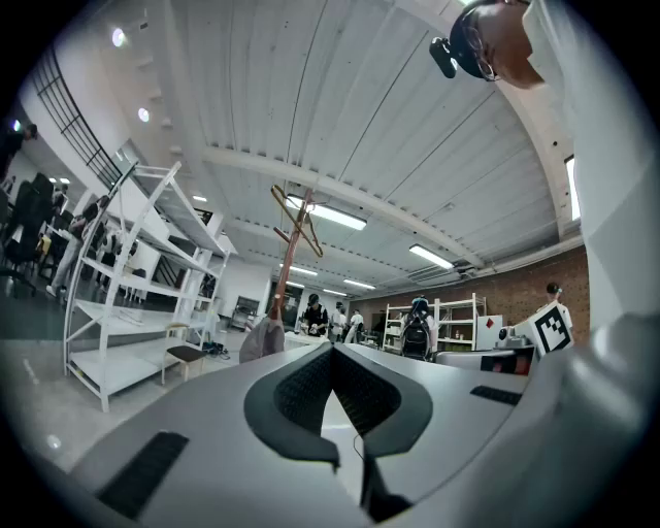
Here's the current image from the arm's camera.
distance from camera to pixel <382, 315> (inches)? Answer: Approximately 191.3in.
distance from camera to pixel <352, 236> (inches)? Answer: Approximately 127.3in.
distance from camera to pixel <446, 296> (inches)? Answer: Approximately 138.4in.
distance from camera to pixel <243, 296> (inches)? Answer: Approximately 197.6in.
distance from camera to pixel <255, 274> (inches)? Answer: Approximately 208.0in.
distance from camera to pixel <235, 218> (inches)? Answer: Approximately 130.8in.
